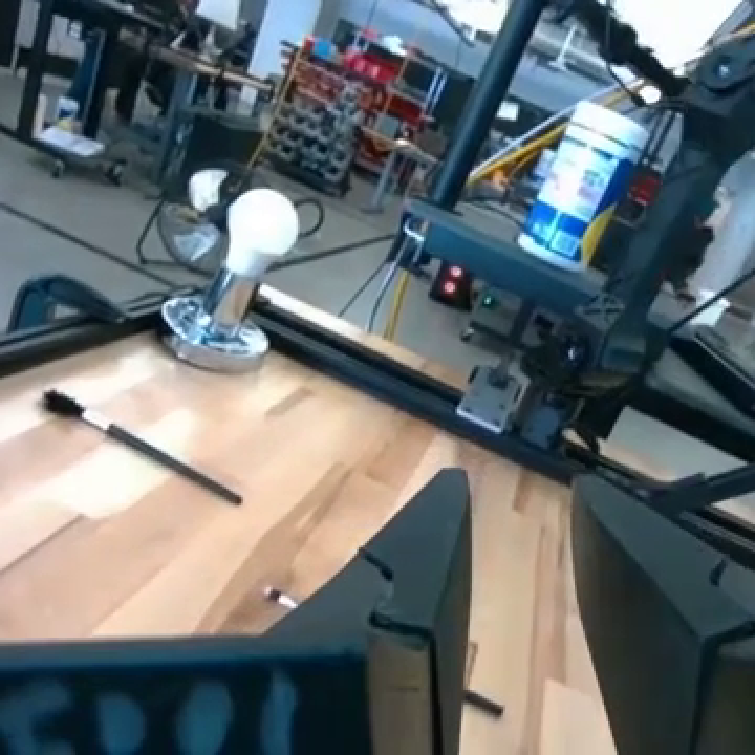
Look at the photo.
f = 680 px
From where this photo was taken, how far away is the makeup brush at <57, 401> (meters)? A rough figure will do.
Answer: The camera is 0.45 m from the makeup brush at <57, 401>.
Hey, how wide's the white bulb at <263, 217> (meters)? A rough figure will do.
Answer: It measures about 0.06 m.
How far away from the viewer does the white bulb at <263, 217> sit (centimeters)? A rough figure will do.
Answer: I'd estimate 56 cm.
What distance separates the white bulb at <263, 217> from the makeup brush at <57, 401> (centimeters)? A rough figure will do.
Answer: My estimate is 22 cm.
